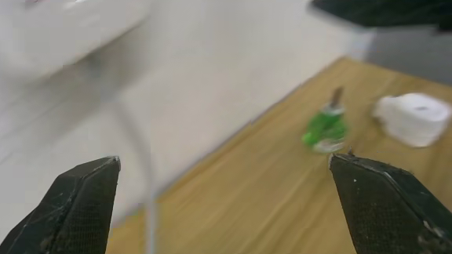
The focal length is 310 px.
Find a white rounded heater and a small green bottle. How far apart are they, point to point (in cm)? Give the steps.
White rounded heater: at (416, 117), depth ≈ 36.1 cm
Small green bottle: at (326, 126), depth ≈ 35.7 cm
Offset in the image plane ≈ 11.1 cm
Depth offset = 36.1 - 35.7 = 0.4 cm
Straight-line distance = sqrt(offset in the image plane^2 + depth offset^2) = sqrt(11.1^2 + 0.4^2) = 11.1 cm
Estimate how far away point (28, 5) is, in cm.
12.3
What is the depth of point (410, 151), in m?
0.375
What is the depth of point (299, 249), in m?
0.270
